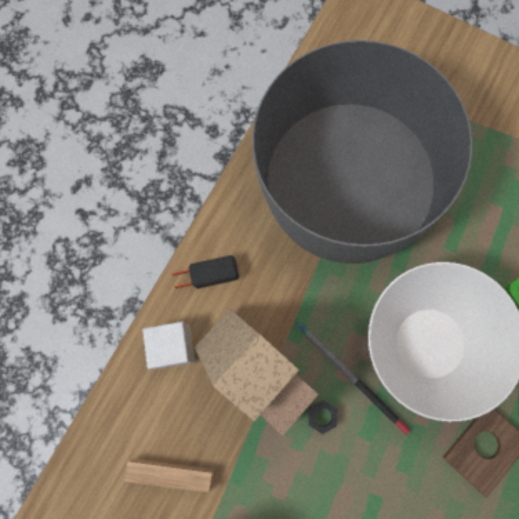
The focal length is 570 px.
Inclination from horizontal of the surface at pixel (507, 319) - 63°
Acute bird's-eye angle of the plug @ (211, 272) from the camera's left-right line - 12°
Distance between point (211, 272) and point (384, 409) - 20.4 cm
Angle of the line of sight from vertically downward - 12°
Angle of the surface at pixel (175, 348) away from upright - 90°
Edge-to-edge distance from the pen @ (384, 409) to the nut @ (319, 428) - 2.8 cm
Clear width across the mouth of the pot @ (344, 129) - 17.9 cm
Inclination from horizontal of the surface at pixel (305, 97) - 85°
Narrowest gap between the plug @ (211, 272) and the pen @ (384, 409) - 6.8 cm
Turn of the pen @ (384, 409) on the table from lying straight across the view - 45°
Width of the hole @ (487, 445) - 2.4 cm
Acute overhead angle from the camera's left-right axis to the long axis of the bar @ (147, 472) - 8°
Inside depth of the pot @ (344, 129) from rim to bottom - 10.4 cm
